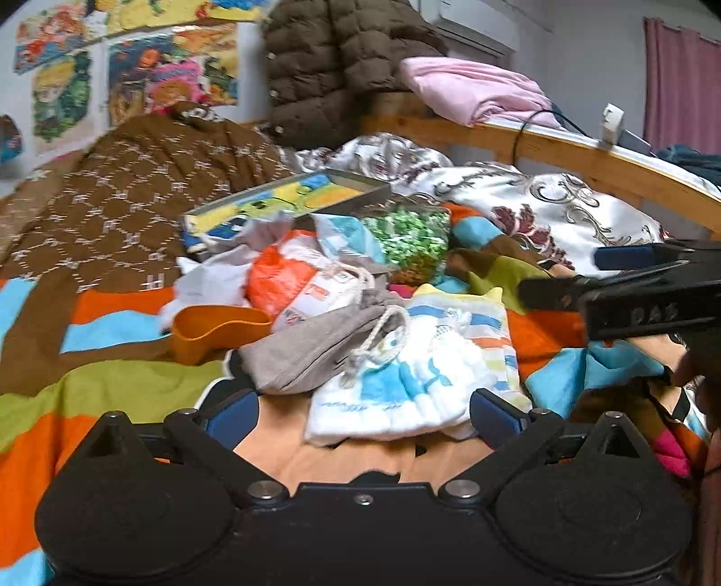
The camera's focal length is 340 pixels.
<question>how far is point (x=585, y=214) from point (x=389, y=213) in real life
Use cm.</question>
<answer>Looks like 30 centimetres.</answer>
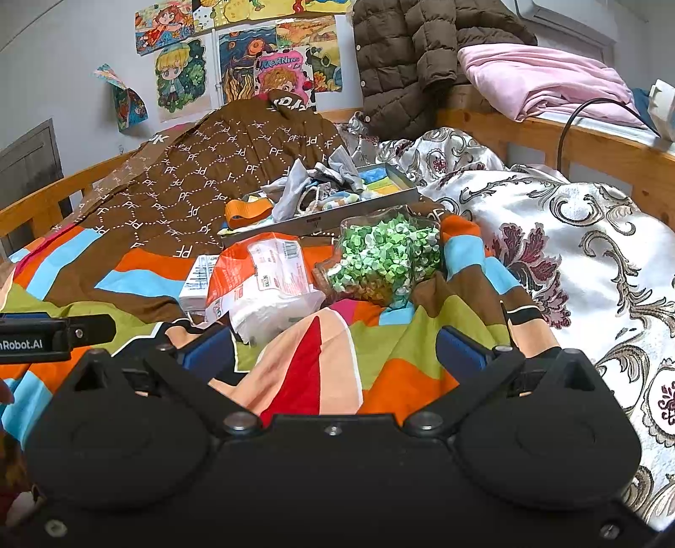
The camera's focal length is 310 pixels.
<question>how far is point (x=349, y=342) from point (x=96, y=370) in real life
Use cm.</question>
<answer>Looks like 26 centimetres.</answer>
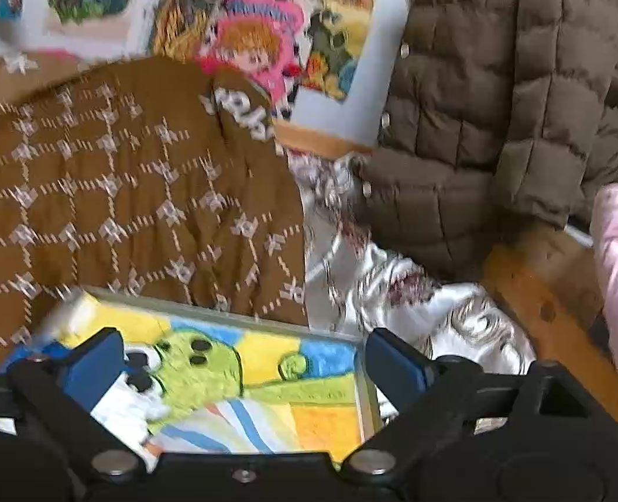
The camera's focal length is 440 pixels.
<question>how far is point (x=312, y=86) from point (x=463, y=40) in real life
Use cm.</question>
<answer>Looks like 49 centimetres.</answer>
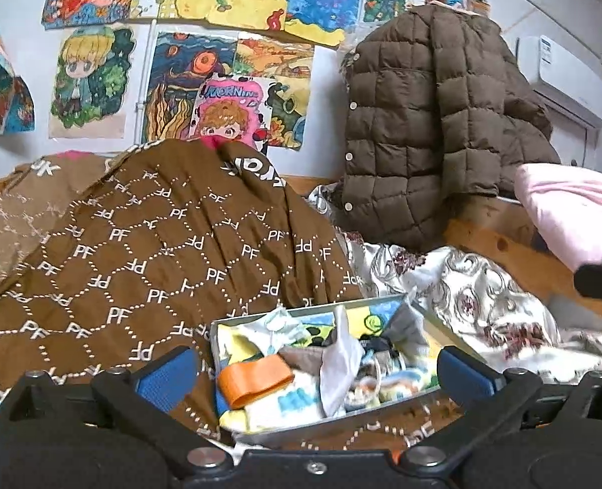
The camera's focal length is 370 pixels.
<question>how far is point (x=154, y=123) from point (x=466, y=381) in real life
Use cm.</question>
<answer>Looks like 118 centimetres.</answer>
